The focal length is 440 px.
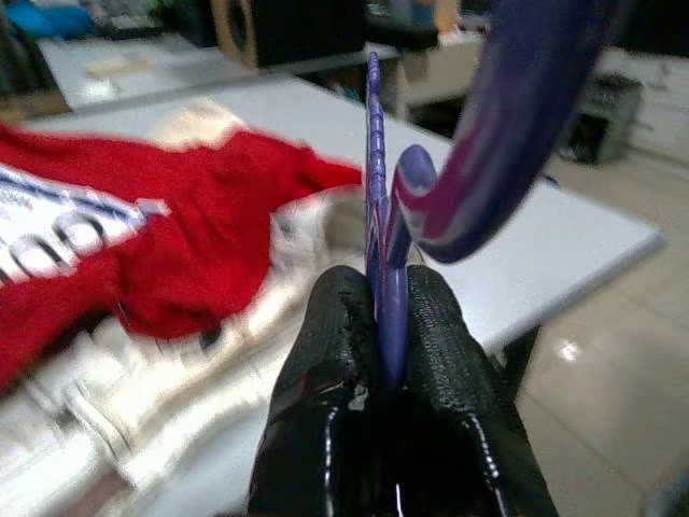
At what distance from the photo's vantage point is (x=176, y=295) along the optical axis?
27.5 centimetres

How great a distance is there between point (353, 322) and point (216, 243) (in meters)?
0.268

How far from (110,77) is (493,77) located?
1.035 meters

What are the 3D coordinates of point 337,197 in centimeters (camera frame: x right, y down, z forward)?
(-0.4, -4.1, 30.8)

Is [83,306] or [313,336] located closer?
[313,336]

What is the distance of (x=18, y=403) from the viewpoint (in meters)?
0.237

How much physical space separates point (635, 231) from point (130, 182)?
0.457 m

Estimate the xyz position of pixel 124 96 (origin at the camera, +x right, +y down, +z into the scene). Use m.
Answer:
(-0.395, -0.287, 0.789)

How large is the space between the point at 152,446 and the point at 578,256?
34.3cm

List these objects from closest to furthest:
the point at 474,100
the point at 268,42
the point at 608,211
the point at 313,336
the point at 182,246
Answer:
the point at 474,100 → the point at 313,336 → the point at 182,246 → the point at 608,211 → the point at 268,42

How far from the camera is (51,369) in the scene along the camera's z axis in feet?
0.825

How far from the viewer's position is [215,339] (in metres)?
0.266

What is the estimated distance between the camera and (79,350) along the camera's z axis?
0.261 m

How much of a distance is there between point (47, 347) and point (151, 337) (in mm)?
59

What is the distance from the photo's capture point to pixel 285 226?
12.94 inches

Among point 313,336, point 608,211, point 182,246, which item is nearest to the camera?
point 313,336

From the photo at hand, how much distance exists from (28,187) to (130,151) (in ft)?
0.333

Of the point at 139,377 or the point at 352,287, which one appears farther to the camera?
the point at 139,377

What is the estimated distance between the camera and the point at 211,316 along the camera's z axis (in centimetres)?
27.6

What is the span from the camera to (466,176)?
0.049 meters

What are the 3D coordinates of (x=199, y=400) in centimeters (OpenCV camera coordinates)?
(-8.0, 8.0, 24.3)

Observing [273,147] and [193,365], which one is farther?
[273,147]

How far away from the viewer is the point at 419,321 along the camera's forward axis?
69 mm
